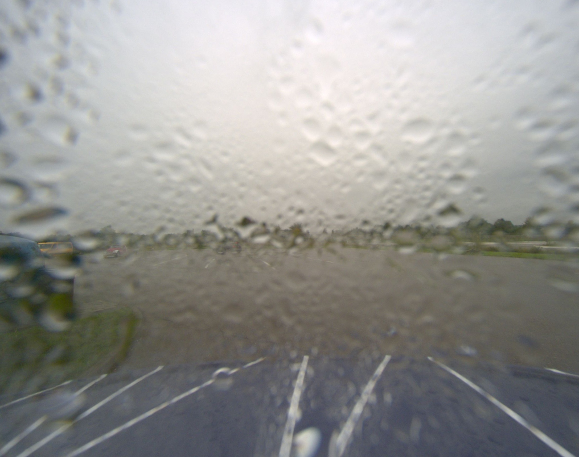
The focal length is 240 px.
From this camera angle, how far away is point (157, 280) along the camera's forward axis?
11.0 meters

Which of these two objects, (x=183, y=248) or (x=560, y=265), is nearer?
(x=560, y=265)

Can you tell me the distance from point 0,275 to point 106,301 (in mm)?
2597

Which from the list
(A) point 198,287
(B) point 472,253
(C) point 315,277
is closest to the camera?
(A) point 198,287

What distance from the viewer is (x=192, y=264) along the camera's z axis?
57.5 feet

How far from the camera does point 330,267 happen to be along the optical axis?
12872 mm

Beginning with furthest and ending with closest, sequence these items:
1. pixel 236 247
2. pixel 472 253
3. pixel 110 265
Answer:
pixel 236 247
pixel 110 265
pixel 472 253

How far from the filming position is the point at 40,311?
15.4 feet

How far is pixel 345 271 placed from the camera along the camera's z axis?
11.0 m

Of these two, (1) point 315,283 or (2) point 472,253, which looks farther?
(2) point 472,253

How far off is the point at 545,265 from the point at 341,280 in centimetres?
871

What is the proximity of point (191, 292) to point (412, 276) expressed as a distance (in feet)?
26.1

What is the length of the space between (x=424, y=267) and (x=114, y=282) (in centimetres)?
1353

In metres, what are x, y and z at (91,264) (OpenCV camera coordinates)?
(-15.46, 2.87, 20.17)

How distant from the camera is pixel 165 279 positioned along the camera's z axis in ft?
35.7

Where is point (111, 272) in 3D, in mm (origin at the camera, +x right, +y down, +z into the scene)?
(-10098, 2516, 14581)

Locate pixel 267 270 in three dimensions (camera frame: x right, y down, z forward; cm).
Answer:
(-111, 219, 1256)

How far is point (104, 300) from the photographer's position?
7.44 meters

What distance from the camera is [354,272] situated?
10366 millimetres

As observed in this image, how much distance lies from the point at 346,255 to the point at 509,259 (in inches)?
412

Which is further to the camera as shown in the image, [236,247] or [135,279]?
[236,247]

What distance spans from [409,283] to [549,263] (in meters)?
7.85

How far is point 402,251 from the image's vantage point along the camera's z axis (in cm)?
2051
